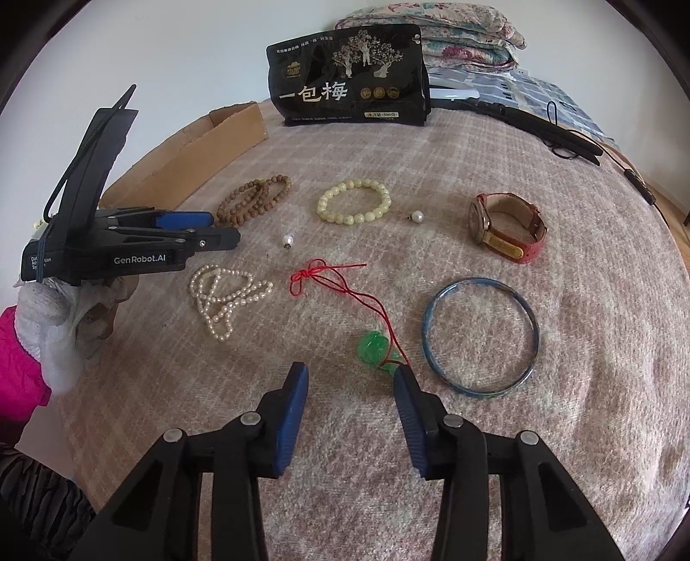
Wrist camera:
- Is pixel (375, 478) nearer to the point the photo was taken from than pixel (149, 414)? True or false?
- True
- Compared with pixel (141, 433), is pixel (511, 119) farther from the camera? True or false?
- True
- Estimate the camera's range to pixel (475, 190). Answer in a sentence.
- Pixel (475, 190) lies at roughly 19.2 centimetres from the camera.
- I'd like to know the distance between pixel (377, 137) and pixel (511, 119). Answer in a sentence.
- From pixel (377, 137) to pixel (511, 119) it is 22.0 centimetres.
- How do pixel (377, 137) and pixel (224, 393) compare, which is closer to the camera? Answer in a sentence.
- Comparing pixel (377, 137) with pixel (224, 393), the nearer to the camera is pixel (224, 393).
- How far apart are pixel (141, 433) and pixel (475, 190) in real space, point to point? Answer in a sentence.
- Taking depth into account, pixel (141, 433) and pixel (475, 190) are 32.1 centimetres apart.
